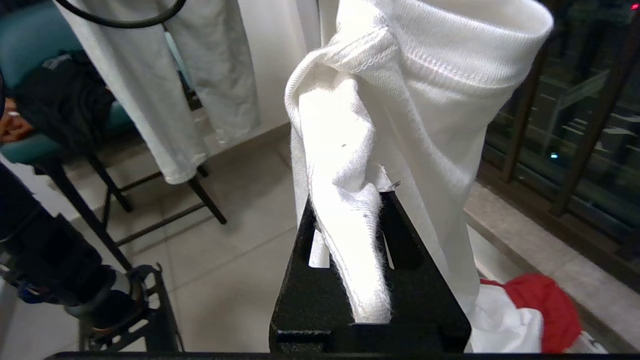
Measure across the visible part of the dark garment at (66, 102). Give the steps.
Actual span ≈ 22.8 cm
Opposite edges: (40, 67), (99, 146)
Span in pixels = √((99 − 40)² + (146 − 67)²) = 99 px
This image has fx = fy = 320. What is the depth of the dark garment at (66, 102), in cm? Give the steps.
Depth = focal length × actual span / span in pixels = 320 × 22.8 / 99 = 73.7 cm
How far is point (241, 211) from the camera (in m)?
1.321
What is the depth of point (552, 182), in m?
0.690
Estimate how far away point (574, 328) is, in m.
0.498
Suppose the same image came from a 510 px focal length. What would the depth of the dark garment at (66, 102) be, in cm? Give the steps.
Depth = focal length × actual span / span in pixels = 510 × 22.8 / 99 = 117.5 cm
